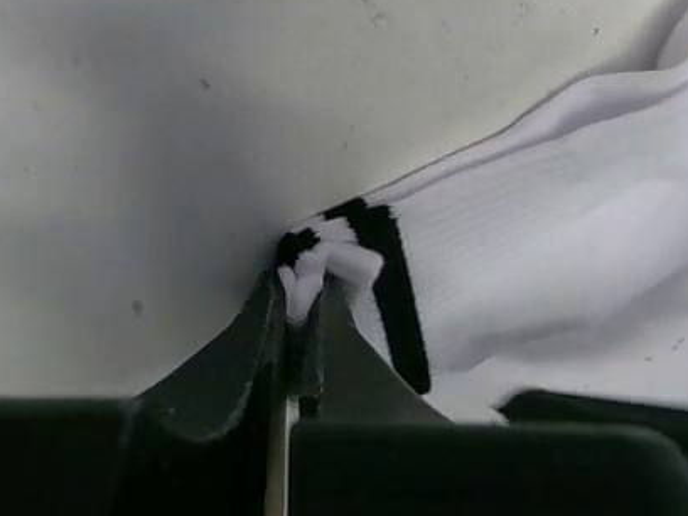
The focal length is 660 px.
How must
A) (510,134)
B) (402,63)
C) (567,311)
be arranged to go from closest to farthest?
(402,63), (510,134), (567,311)

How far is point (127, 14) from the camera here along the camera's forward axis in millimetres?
103

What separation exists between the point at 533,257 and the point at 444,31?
2.90 inches

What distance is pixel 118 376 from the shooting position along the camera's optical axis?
0.148 meters

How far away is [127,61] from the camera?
0.353ft

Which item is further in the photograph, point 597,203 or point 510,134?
point 597,203

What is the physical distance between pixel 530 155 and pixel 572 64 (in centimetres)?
2.3

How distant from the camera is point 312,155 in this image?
136 mm

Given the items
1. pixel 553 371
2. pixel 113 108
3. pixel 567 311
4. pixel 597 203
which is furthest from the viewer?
pixel 553 371

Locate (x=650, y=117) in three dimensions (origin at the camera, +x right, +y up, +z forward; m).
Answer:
(0.076, 0.035, 0.163)

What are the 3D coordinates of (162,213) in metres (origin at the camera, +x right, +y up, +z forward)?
(-0.035, 0.009, 0.128)

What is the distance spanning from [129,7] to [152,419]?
0.086m

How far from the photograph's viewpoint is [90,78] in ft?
0.349

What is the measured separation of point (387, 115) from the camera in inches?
5.43

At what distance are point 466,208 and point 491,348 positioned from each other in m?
0.060

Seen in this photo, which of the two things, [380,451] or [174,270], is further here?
[174,270]

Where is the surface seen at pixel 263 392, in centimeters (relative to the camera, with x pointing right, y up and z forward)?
(-1.0, -1.7, 8.4)

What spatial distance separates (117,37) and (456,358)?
0.132 metres

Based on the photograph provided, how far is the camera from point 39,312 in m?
0.129

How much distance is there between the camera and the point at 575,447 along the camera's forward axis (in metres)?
0.034

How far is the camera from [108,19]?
10.2cm

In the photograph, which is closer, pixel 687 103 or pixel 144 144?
pixel 144 144

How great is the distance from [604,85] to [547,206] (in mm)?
33
